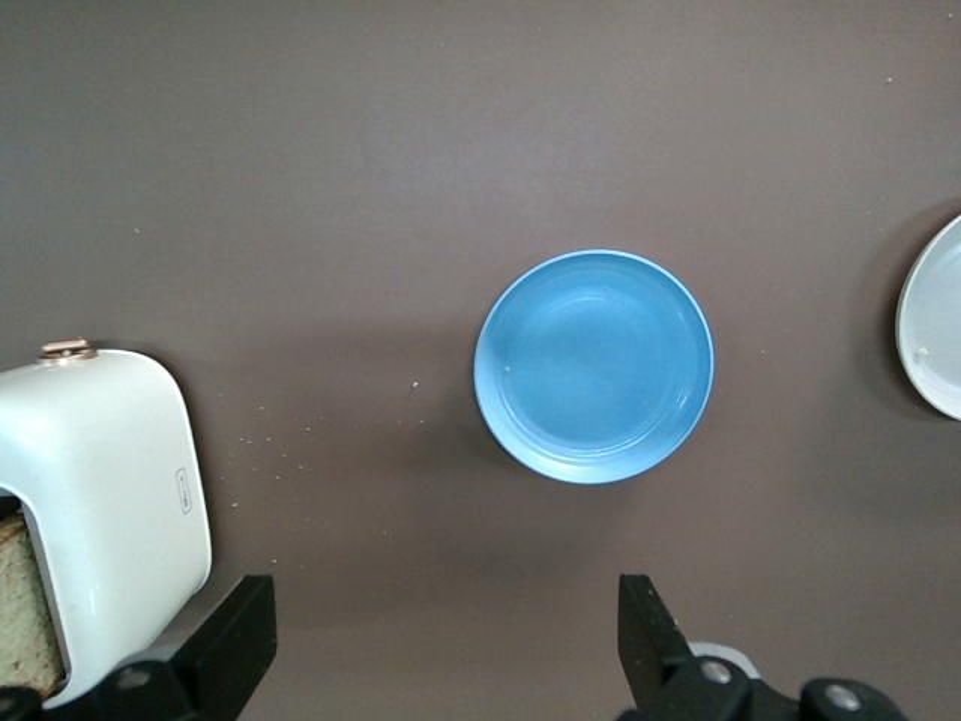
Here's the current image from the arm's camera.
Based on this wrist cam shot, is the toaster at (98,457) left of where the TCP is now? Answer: yes
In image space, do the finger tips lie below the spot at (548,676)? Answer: no
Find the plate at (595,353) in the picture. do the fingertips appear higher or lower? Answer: lower
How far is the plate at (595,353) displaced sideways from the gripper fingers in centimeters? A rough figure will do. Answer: right by 10 cm
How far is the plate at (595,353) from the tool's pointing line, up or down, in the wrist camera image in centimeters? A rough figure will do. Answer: up by 4 cm
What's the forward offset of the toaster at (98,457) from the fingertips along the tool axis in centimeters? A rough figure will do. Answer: 21 cm
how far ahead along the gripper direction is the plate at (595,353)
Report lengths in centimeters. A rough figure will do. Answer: 34 cm
